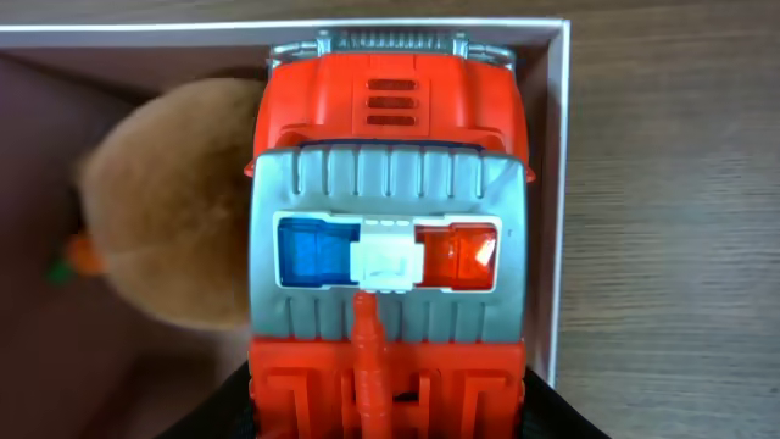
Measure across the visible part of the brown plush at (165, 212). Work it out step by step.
True size ≈ 7.6 cm
Endpoints: (158, 317), (174, 89)
Apparent size = √((174 − 158)² + (317 − 89)²) = 229 px
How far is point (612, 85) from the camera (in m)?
0.188
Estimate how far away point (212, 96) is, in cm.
13.0
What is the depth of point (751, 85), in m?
0.181
